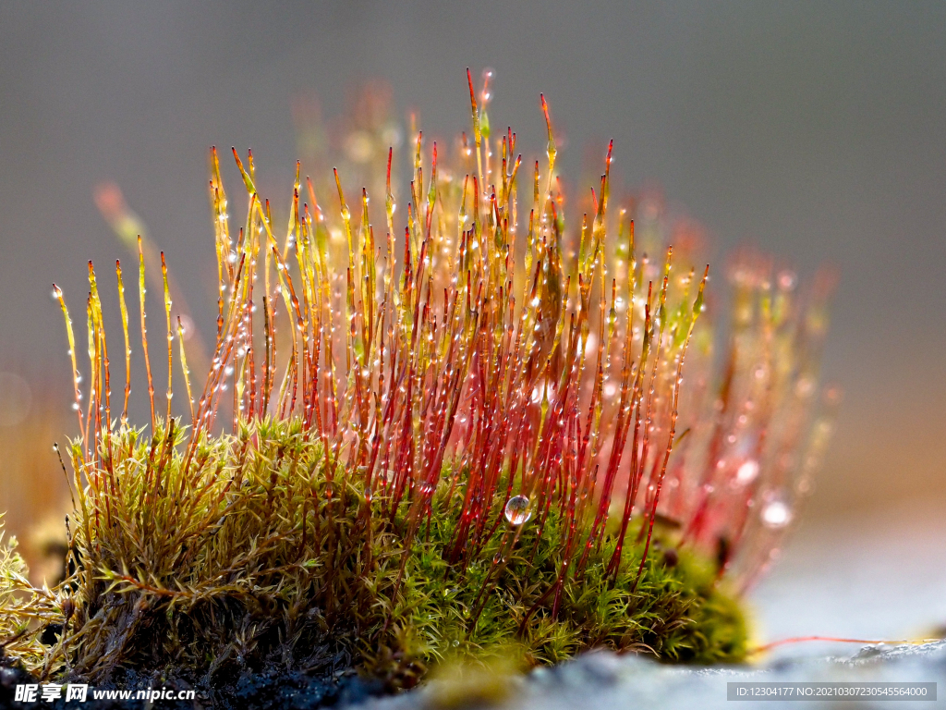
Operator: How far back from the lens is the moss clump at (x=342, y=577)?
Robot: around 5.4cm
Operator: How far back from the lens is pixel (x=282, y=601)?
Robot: around 5.4cm
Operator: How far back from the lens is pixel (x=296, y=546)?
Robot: around 5.5cm
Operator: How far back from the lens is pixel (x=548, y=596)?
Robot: around 5.8cm
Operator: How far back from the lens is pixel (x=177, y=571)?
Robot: around 5.4cm
